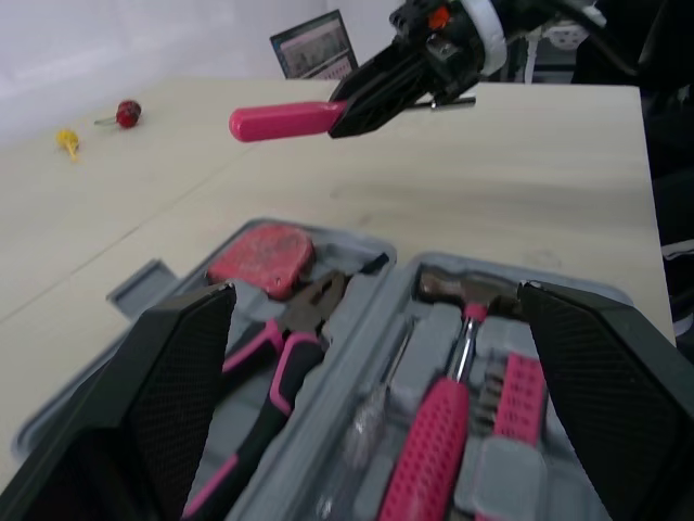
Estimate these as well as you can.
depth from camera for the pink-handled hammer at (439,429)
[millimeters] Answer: 169 millimeters
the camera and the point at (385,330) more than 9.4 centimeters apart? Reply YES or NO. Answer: YES
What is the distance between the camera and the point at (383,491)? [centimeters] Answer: 15.9 centimeters
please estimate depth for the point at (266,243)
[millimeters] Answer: 280 millimeters
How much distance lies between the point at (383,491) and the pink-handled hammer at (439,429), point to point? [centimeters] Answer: 3.2 centimeters
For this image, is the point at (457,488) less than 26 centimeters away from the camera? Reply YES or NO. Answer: YES
